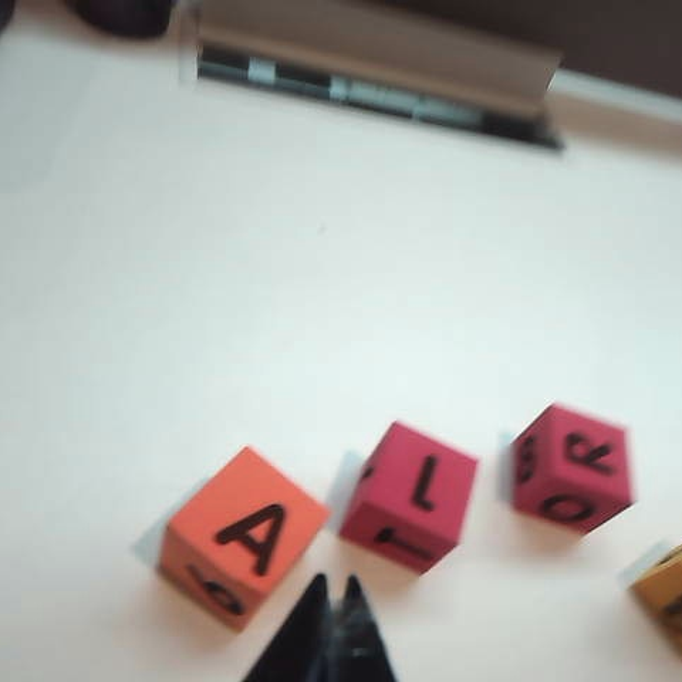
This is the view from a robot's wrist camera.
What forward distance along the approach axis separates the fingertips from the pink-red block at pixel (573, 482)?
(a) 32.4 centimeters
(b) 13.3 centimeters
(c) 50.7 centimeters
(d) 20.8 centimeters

d

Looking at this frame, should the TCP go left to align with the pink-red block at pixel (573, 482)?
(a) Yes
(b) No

b

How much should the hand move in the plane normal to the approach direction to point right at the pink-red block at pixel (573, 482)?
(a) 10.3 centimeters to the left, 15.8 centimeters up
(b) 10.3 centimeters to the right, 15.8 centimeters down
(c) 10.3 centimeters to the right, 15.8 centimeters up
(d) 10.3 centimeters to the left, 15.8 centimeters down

b

